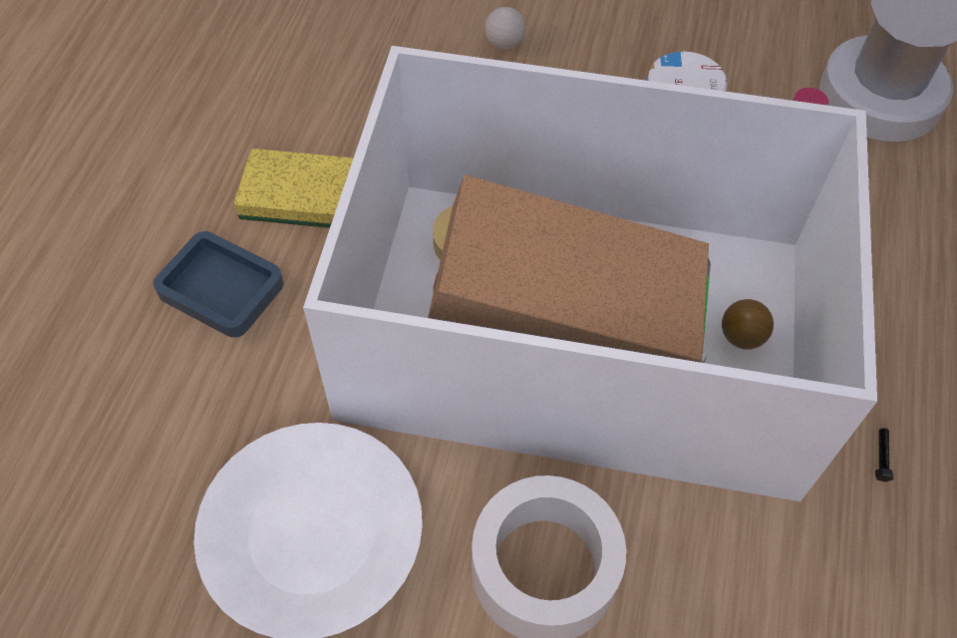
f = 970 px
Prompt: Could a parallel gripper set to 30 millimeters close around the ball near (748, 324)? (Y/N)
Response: N

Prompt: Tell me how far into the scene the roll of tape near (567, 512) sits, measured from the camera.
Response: 731 millimeters

